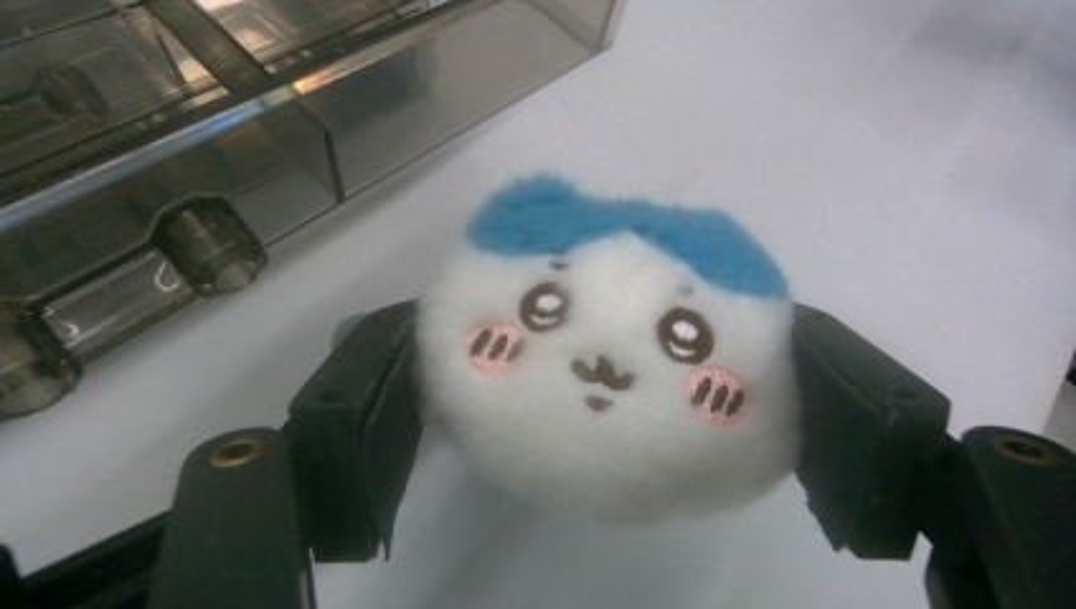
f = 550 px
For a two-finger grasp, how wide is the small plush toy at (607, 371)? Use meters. 0.058 meters.
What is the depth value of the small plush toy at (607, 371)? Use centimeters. 7.5 centimeters.
